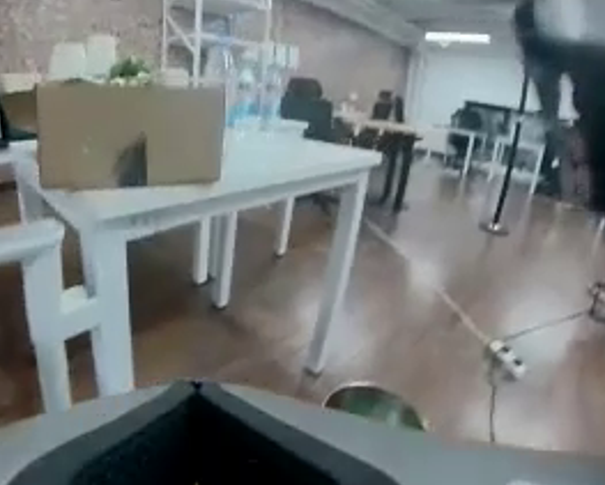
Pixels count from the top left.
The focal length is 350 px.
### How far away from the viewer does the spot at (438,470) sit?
Approximately 0.070m

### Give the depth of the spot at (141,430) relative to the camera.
Approximately 0.073m

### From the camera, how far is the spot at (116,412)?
Approximately 0.077m

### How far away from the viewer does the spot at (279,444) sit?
Approximately 0.075m

